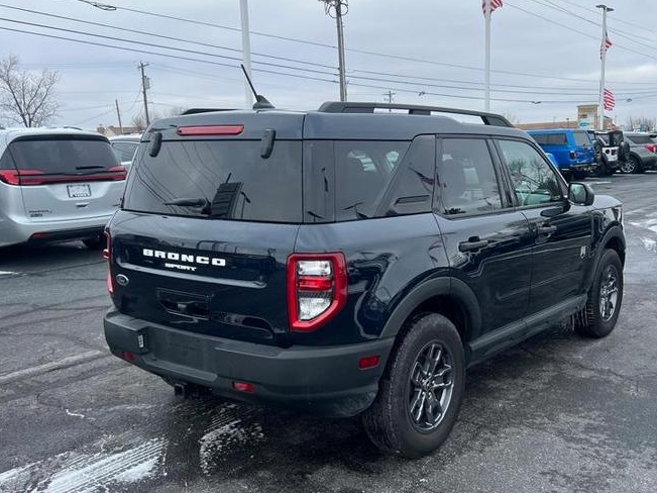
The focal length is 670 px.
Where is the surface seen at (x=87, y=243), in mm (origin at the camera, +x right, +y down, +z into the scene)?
(-3930, -33, 11206)

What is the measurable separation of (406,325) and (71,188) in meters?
7.07

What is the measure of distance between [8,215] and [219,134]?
252 inches

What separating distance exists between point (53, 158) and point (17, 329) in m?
3.50

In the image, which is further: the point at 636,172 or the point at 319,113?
the point at 636,172

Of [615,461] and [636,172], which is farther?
[636,172]

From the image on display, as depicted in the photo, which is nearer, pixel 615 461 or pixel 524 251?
pixel 615 461

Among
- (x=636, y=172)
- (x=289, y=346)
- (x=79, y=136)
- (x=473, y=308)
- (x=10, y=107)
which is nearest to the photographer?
(x=289, y=346)

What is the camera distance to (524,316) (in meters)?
4.54

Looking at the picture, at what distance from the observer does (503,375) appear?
196 inches

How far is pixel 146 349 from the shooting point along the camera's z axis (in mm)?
3731

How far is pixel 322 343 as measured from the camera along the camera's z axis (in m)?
3.17

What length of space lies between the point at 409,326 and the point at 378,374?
37 cm

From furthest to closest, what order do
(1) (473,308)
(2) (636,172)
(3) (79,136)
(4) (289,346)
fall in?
(2) (636,172)
(3) (79,136)
(1) (473,308)
(4) (289,346)

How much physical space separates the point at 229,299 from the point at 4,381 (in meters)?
2.71

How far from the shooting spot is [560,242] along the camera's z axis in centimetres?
486

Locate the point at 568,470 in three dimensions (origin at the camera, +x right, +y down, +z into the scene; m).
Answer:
(1.30, 1.21, 3.49)

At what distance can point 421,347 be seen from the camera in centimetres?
354

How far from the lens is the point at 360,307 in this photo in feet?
10.5

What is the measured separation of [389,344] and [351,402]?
0.34m

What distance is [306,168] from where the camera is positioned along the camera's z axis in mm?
3259

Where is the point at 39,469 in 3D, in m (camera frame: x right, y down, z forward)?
(-1.57, 1.22, 3.71)

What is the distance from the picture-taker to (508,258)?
4.22 m
